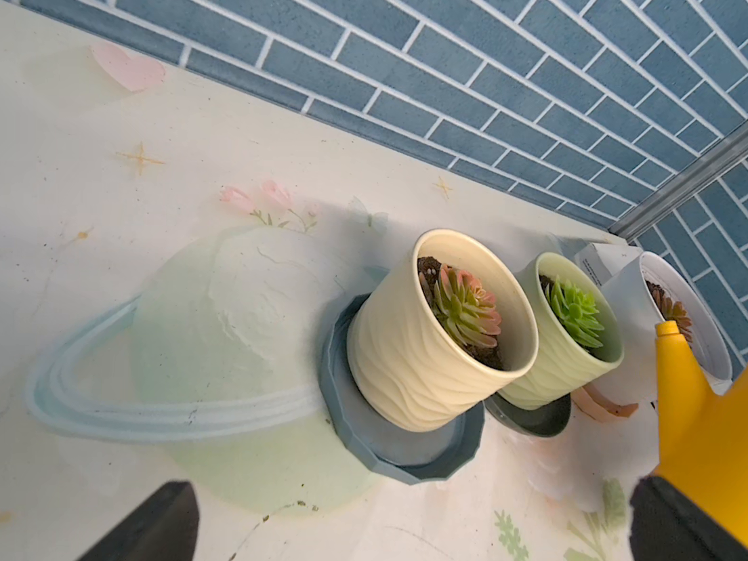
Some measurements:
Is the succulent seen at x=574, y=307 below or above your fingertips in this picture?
above
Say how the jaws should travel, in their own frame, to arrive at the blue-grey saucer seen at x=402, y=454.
0.6 cm left; 18.1 cm down; 14.9 cm forward
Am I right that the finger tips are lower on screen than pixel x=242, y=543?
no
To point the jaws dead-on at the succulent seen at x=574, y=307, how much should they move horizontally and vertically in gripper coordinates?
13.3 cm right; 13.7 cm down
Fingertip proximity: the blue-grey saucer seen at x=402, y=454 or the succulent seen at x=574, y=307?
the blue-grey saucer
